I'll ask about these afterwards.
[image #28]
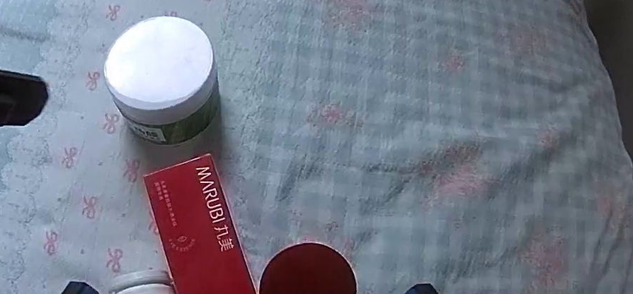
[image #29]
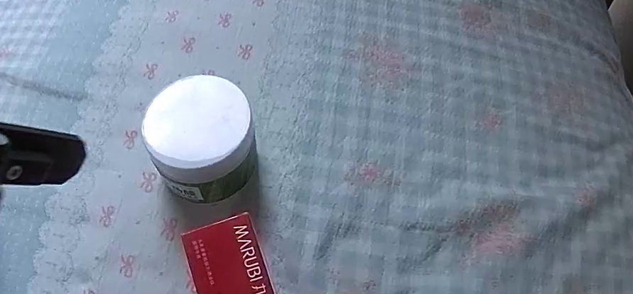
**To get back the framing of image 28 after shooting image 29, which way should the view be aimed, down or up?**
Down.

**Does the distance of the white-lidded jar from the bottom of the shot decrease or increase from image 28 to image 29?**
Decrease.

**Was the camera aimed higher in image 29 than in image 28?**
Yes.

